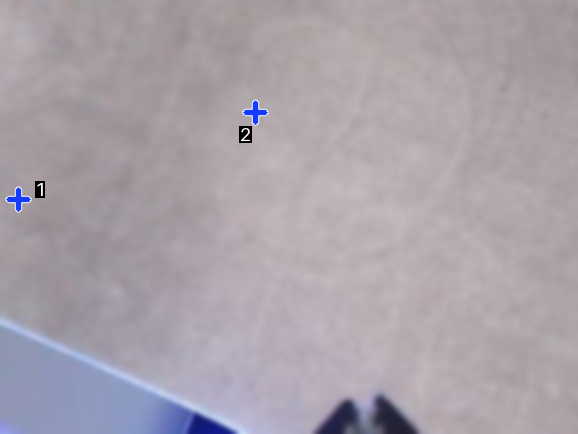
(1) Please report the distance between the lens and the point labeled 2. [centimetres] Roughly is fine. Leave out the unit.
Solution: 39
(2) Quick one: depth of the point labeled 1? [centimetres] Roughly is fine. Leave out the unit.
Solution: 43
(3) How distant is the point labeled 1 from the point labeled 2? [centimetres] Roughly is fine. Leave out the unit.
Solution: 13
